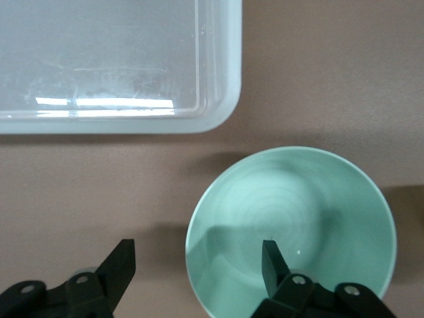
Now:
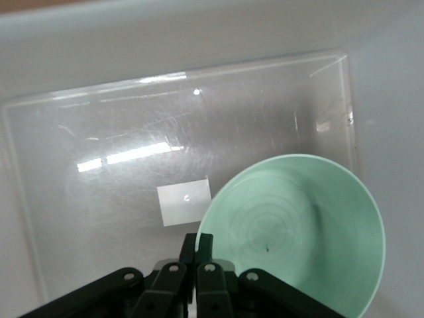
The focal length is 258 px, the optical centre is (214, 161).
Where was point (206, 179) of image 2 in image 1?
out of view
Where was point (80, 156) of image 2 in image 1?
out of view
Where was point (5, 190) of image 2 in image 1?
out of view
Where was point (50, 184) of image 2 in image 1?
out of view
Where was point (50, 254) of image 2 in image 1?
out of view
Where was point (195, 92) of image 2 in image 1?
out of view
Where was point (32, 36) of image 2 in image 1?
out of view
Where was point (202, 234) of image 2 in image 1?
on the gripper
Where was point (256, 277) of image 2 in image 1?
on the gripper
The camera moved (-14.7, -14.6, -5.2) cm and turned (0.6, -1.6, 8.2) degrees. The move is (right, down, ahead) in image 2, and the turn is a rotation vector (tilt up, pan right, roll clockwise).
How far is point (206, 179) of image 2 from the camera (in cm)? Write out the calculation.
In image 1: out of view, so can't triangulate
Estimated depth: about 22.0 cm
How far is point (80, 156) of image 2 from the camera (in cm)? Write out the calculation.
In image 1: out of view, so can't triangulate
Estimated depth: about 21.6 cm
